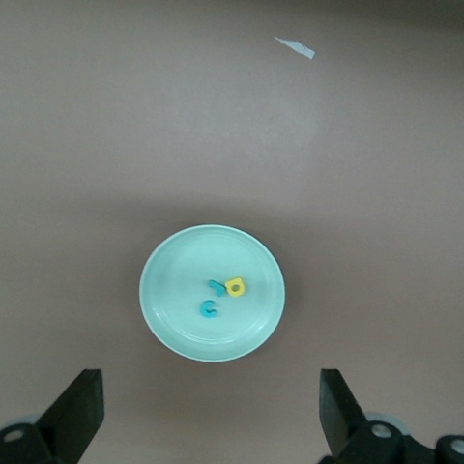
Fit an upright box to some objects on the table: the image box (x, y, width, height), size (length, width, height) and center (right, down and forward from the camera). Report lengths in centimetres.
1. turquoise plate: [139, 225, 146, 137], [19.3, 18.9, 2.2], [-2.6, 8.7, 52.5] cm

